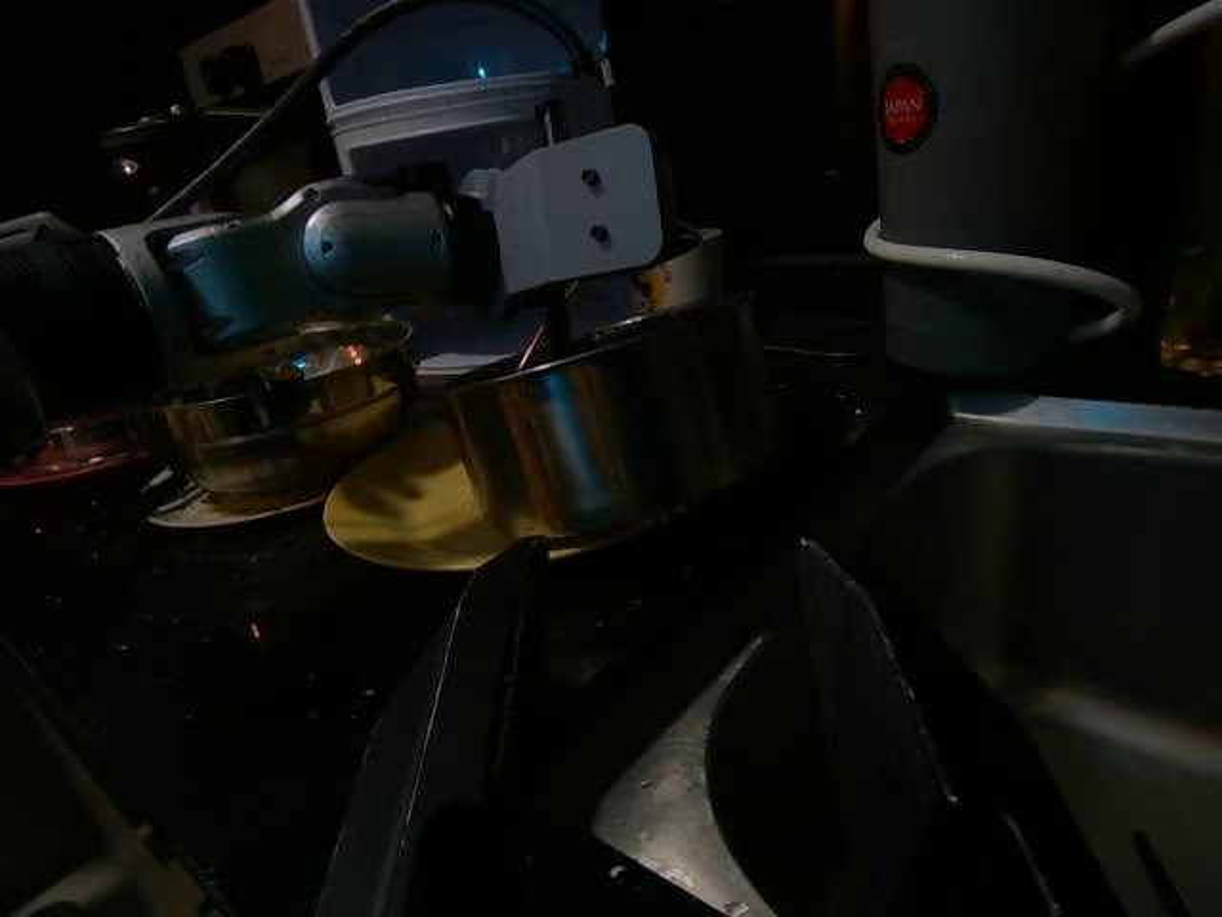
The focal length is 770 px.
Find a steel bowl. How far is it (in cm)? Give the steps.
Position in the image: (291, 421)
Edge pixels: (184, 472), (409, 359)
Apparent size = √((409 - 184)² + (472 - 359)²) = 252 px
True size ≈ 14.2 cm
Distance = focal length × true size / apparent size = 770 × 14.2 / 252 = 43.4 cm
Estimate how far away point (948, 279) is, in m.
0.45
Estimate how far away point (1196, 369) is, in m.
0.43
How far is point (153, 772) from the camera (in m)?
0.26
